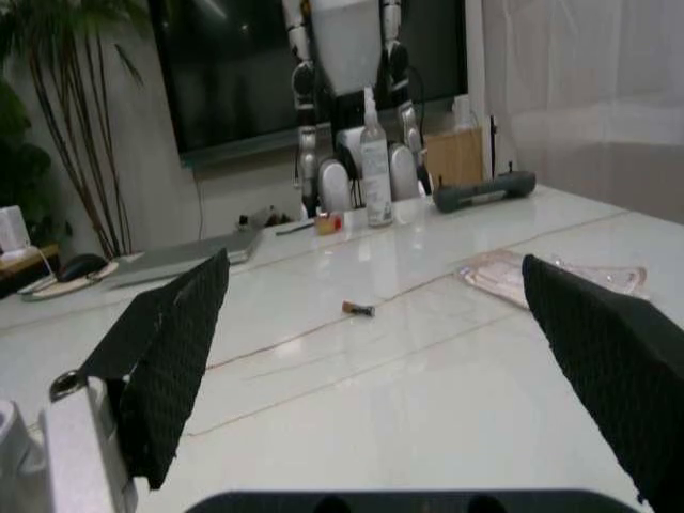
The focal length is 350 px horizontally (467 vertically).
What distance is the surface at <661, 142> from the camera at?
1.095 m
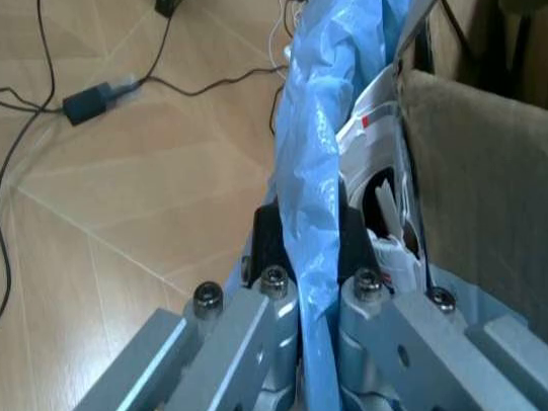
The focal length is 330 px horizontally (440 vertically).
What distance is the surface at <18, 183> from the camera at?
0.783 m
